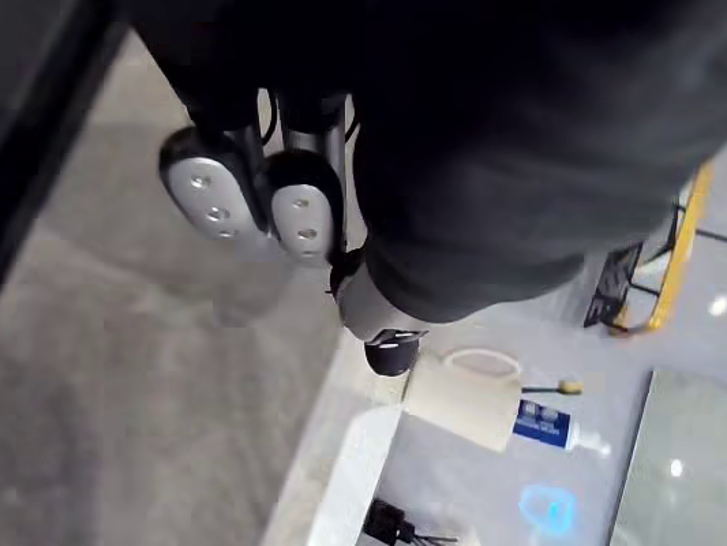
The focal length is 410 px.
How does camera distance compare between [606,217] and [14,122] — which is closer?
[606,217]

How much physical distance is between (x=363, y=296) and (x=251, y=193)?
4.1cm

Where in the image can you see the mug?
[464,399]

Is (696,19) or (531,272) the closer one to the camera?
(696,19)

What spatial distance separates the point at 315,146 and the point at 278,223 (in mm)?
23

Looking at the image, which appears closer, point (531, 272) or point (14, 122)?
point (531, 272)

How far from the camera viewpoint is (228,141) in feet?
0.324

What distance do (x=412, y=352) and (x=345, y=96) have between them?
2.83 inches

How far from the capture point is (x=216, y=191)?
0.106m

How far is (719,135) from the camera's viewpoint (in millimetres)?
48

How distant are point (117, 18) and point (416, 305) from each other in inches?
7.83

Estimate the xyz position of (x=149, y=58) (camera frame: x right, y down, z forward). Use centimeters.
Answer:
(-9.2, -9.2, 18.0)

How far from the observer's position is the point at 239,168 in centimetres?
10.2

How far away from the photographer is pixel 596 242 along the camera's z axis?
0.055 meters

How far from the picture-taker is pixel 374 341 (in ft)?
0.368

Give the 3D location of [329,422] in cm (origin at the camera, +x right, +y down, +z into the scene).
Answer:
(-1.5, 6.7, 18.4)

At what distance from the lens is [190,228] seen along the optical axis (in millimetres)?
162

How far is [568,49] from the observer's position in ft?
0.131
